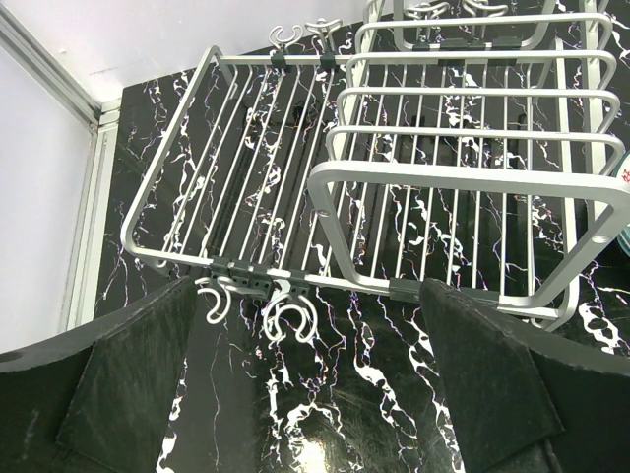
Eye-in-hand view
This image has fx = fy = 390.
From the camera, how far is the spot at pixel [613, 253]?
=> That's 38.0cm.
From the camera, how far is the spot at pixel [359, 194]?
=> That's 46.7cm.
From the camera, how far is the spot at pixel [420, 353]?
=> That's 37.5cm.
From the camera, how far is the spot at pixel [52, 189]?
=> That's 56.2cm.
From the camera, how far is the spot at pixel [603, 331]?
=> That's 35.2cm.
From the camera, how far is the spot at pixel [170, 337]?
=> That's 11.9cm.
